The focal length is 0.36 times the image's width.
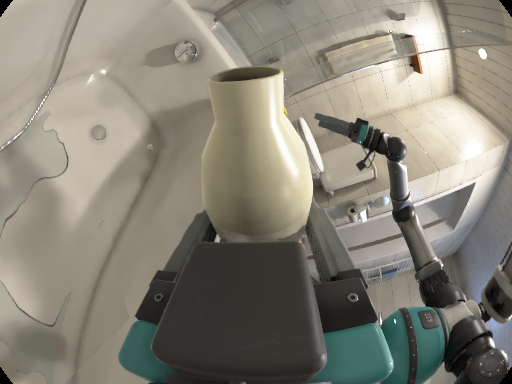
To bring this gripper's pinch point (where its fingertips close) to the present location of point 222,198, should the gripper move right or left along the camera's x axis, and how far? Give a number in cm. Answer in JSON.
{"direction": "left", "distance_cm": 2.0}

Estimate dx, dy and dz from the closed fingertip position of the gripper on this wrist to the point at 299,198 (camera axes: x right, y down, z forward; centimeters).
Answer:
(1.6, -0.4, -8.2)

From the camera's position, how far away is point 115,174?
484mm

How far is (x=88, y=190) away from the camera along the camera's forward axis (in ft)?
1.28

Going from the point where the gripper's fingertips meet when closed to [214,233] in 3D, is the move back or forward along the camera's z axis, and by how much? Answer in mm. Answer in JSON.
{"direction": "back", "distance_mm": 41}

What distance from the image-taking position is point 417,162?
1.00 m

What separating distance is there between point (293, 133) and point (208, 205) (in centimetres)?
5.4

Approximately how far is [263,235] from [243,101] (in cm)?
6.1

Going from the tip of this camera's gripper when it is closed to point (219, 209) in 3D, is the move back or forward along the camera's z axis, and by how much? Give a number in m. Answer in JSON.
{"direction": "back", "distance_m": 0.082}

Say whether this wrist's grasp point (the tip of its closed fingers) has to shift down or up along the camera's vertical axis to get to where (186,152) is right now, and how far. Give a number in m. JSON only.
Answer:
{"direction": "up", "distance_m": 0.139}

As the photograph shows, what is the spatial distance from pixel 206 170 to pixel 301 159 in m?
0.04

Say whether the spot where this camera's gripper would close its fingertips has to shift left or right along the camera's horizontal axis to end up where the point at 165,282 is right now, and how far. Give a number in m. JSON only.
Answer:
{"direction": "left", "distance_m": 0.040}

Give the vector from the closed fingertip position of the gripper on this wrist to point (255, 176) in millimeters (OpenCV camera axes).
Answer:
(-5, -13, -96)

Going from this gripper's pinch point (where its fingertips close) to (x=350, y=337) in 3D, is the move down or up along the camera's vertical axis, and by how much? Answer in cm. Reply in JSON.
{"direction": "down", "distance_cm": 3.4}

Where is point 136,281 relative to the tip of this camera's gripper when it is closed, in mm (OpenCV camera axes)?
(-240, 169, 117)

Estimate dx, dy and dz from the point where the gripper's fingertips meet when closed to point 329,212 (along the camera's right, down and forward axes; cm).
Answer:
(53.9, 14.5, 113.6)

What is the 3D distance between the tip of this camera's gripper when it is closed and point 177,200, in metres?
0.30

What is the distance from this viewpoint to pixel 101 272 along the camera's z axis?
35.0 centimetres

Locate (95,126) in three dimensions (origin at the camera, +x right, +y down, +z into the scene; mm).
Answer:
(-528, -216, 427)

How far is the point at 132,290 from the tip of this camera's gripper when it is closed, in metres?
0.33
